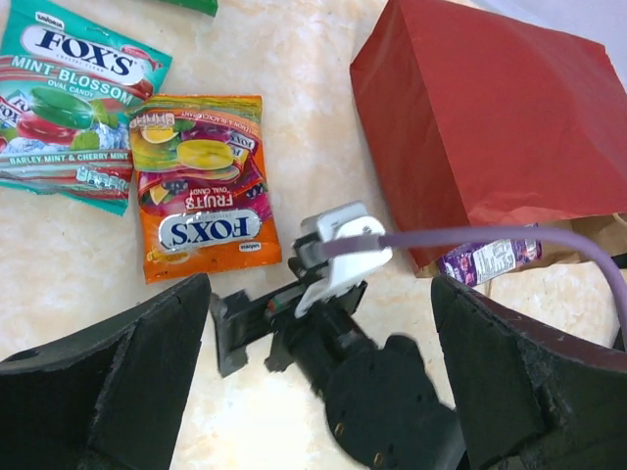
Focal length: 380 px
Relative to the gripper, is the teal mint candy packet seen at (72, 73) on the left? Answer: Yes.
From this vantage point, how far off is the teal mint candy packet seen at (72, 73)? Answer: 0.335 m.
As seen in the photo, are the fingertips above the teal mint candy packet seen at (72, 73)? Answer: No.
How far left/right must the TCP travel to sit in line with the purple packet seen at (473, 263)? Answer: Right by 0.191 m.
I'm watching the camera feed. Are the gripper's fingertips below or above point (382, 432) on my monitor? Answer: Above.
